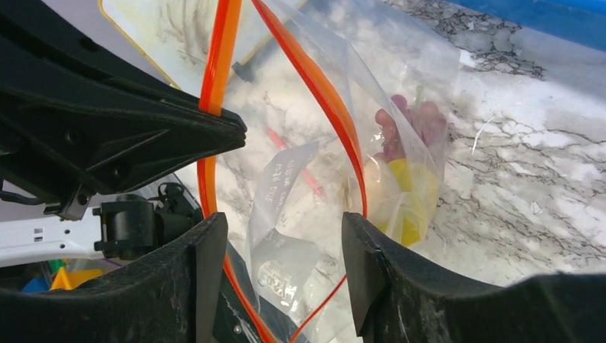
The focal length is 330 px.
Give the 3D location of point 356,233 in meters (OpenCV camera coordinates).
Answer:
(0.019, 0.022, 0.119)

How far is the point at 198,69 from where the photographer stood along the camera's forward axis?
515 millimetres

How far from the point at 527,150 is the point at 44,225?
540mm

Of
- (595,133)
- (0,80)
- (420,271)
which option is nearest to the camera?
(420,271)

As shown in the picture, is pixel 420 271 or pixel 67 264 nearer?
pixel 420 271

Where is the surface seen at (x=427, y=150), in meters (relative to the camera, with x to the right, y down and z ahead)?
(0.132, -0.022, 0.351)

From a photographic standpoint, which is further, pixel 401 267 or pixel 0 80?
pixel 0 80

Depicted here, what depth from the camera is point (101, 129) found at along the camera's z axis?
15.7 centimetres

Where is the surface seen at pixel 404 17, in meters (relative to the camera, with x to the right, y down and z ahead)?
(0.117, -0.179, 0.386)

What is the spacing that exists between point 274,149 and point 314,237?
13.9 cm

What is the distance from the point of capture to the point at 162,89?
0.159 meters

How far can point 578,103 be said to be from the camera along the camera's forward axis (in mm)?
284

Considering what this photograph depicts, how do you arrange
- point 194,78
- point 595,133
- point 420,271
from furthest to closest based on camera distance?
point 194,78, point 595,133, point 420,271

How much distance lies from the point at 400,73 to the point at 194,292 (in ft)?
1.146

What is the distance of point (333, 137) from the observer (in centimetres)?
42.1

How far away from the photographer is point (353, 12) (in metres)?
0.427

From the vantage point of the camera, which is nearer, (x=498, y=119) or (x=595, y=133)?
(x=595, y=133)

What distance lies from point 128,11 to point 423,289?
57.0cm

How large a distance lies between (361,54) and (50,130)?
348mm

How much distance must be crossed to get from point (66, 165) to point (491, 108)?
34.5cm

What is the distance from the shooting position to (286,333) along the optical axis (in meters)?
0.419

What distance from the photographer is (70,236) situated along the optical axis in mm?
409

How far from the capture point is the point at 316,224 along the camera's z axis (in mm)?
419
